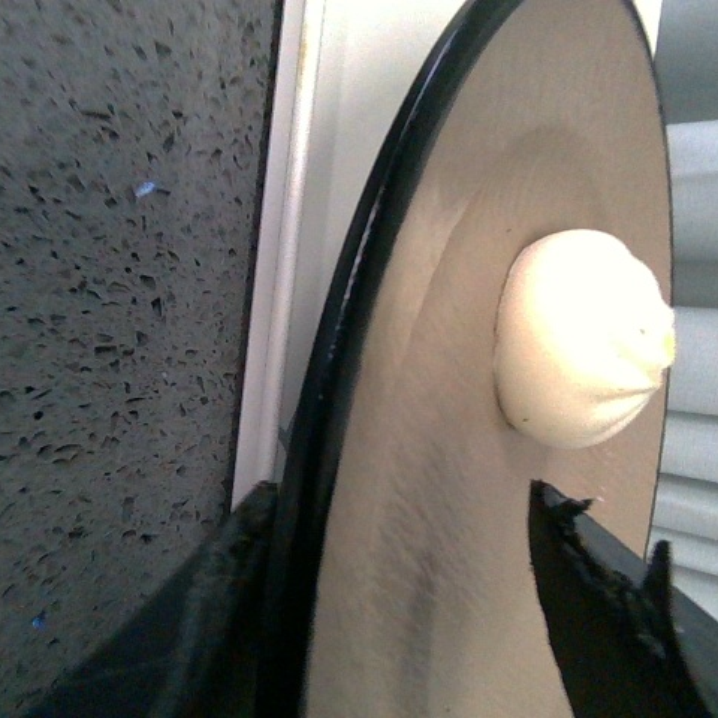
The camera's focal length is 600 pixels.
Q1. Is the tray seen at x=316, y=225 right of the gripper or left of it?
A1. left

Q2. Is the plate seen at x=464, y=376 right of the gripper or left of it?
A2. right

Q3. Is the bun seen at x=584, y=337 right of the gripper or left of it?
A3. right

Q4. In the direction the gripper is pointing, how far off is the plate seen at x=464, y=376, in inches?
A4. 1.7 in

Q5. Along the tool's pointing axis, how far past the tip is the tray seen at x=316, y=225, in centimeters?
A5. 4.3 cm

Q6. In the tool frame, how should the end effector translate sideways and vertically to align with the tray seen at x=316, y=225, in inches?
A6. left: 0.5 in; up: 1.3 in

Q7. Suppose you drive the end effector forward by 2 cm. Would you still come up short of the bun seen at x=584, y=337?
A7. yes

